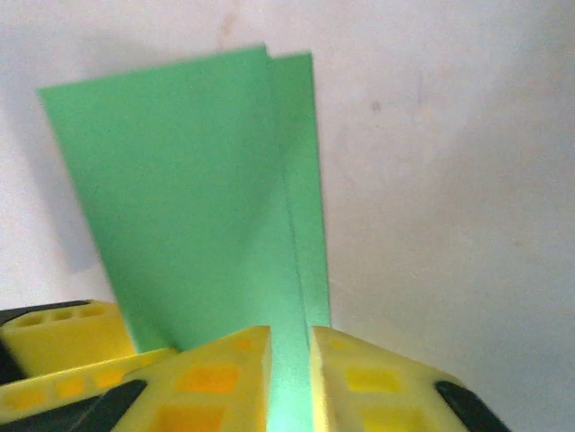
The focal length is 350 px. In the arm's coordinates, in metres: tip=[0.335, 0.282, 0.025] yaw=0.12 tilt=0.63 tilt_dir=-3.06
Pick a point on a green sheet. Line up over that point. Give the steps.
Green sheet: at (176, 148)
Going straight down, the gripper lands at: (313, 319)
Offset right in the picture ≈ -0.050 m
Offset up in the picture ≈ 0.042 m
Picture right, in the arm's axes = (cos(yaw), sin(yaw)) = (cos(0.12), sin(0.12)) = (0.993, 0.120)
Picture up, in the arm's axes = (-sin(yaw), cos(yaw)) = (-0.120, 0.993)
Move = offset right × picture right + offset up × picture up = -0.050 × (0.993, 0.120) + 0.042 × (-0.120, 0.993) = (-0.055, 0.036) m
Target = tip + move = (0.335, 0.282) + (-0.055, 0.036) = (0.280, 0.318) m
Distance to move = √((-0.055)² + 0.036²) = 0.066 m
Lined up to begin with (within 0.02 m)? 0.066 ≥ 0.02, so no
